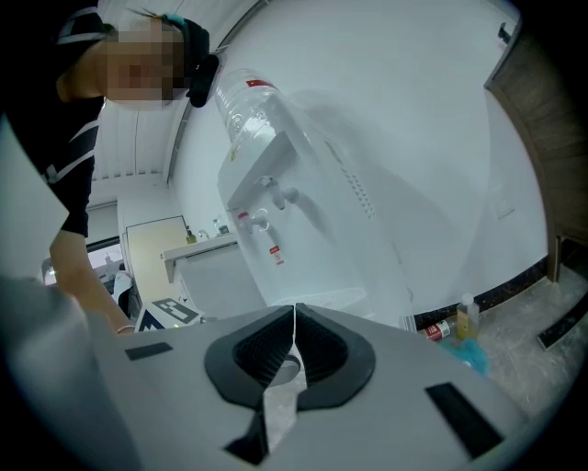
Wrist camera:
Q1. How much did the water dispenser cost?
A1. Can't tell from the photo

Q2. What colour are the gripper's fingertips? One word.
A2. Black

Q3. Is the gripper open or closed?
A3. Closed, or nearly so

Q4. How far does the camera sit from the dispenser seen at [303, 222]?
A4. 0.262 m

